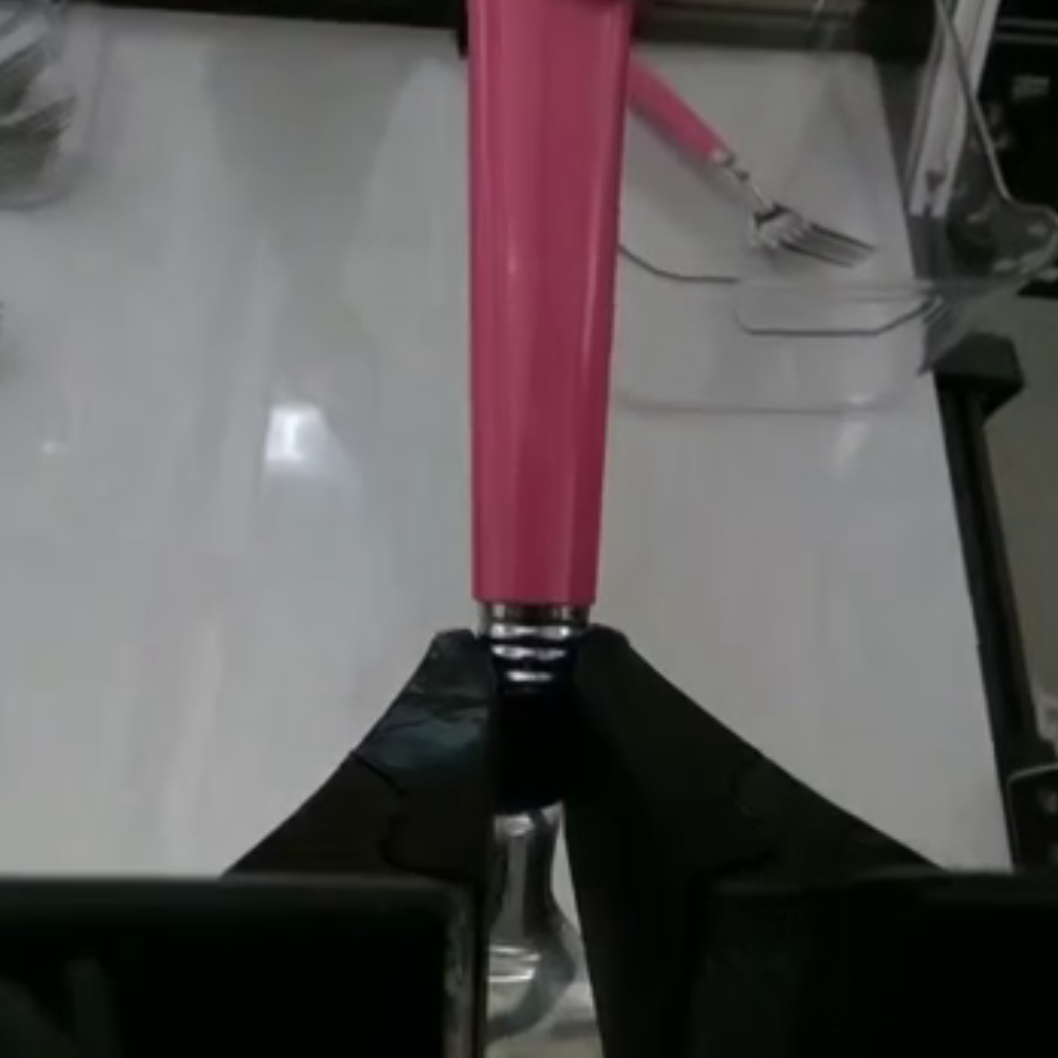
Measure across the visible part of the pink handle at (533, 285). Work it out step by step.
True size: about 1.4 cm
Edge pixels: (469, 285), (612, 285)
Size in pixels = 612 - 469 = 143 px
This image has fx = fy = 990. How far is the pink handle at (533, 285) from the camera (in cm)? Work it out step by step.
Distance from the camera = focal length * true size / size in pixels = 990 * 1.4 / 143 = 9.7 cm
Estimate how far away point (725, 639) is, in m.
0.41
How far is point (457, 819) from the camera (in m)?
0.07
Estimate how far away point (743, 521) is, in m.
0.43
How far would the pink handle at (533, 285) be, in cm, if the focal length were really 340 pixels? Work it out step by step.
Distance from the camera = focal length * true size / size in pixels = 340 * 1.4 / 143 = 3.3 cm
